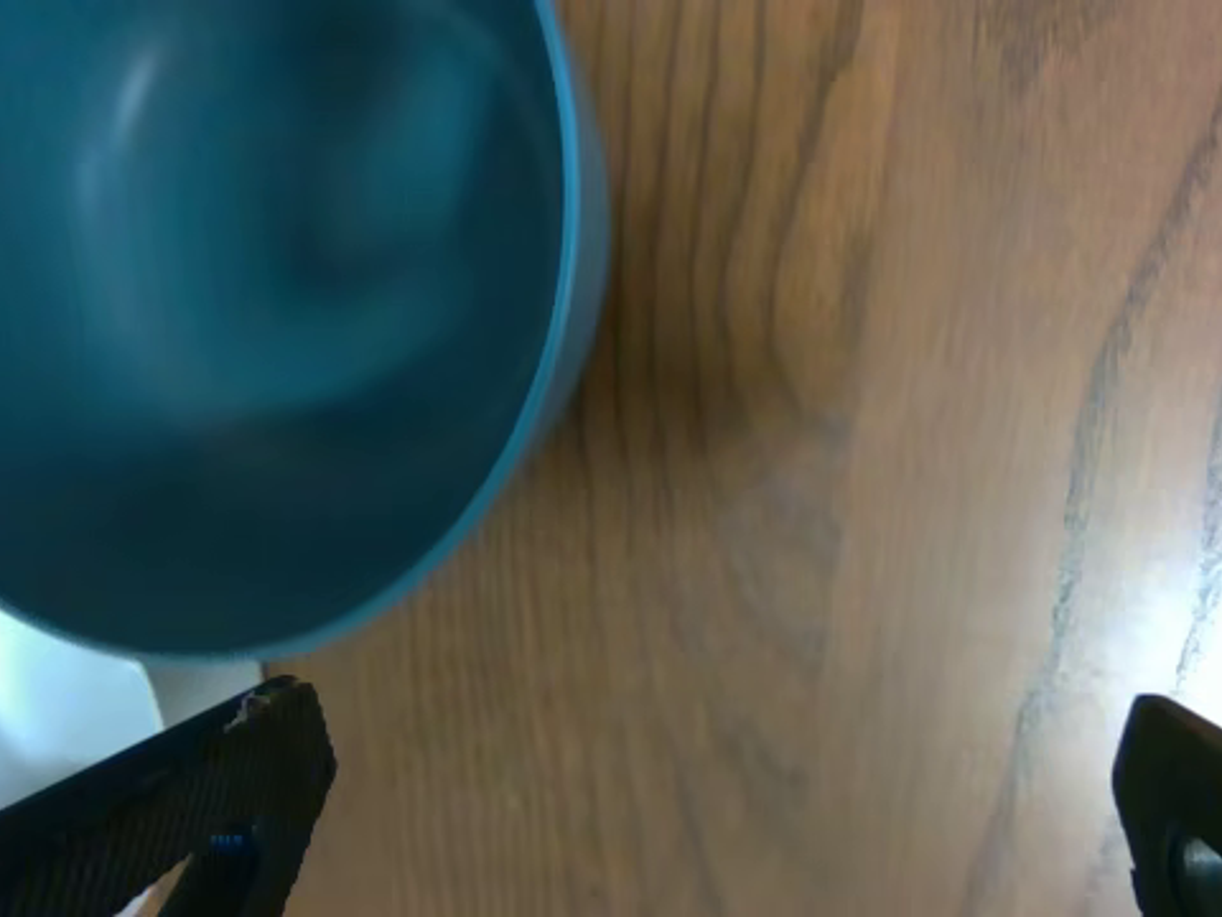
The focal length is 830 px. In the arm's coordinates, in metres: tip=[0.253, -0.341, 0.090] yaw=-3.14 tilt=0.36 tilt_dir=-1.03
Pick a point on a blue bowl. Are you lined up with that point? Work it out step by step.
Blue bowl: at (255, 220)
Going straight down, the gripper lands at: (793, 554)
Offset right in the picture: about -0.136 m
Offset up in the picture: about 0.079 m
Picture right, in the arm's axes = (cos(yaw), sin(yaw)) = (cos(-3.14), sin(-3.14)) = (-1.000, -0.002)
Picture up, in the arm's axes = (-sin(yaw), cos(yaw)) = (0.002, -1.000)
Move = offset right * picture right + offset up * picture up = -0.136 * (-1.000, -0.002) + 0.079 * (0.002, -1.000) = (0.136, -0.079) m
Target = tip + move = (0.253, -0.341) + (0.136, -0.079) = (0.389, -0.420) m
Length of the move = sqrt(0.136^2 + (-0.079)^2) = 0.157 m
Lined up (within 0.02 m)? 0.157 >= 0.02, so no
